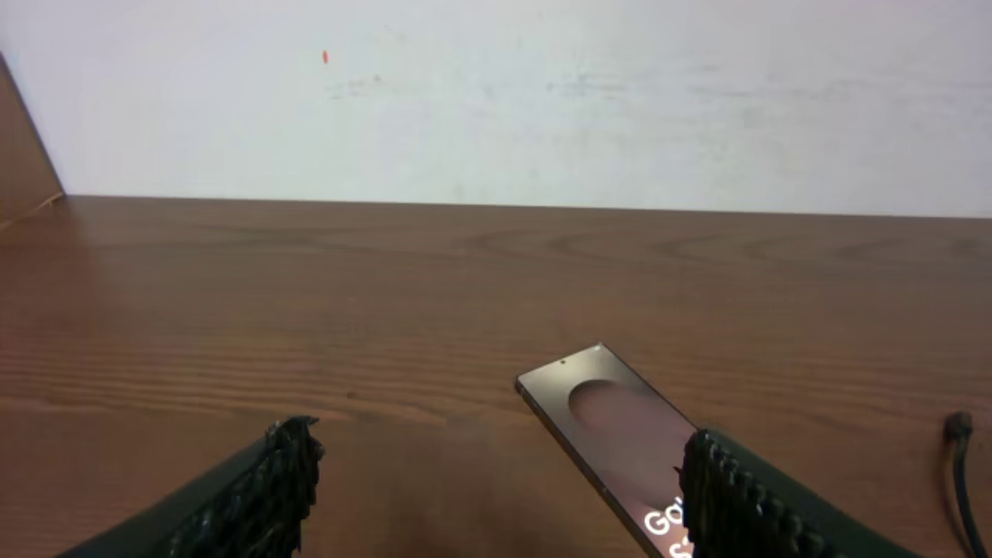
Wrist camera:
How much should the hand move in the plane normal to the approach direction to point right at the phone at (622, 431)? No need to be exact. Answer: Go 0.08m to the right and 0.15m down.
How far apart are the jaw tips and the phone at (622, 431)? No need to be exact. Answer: The phone at (622, 431) is 0.24m away.
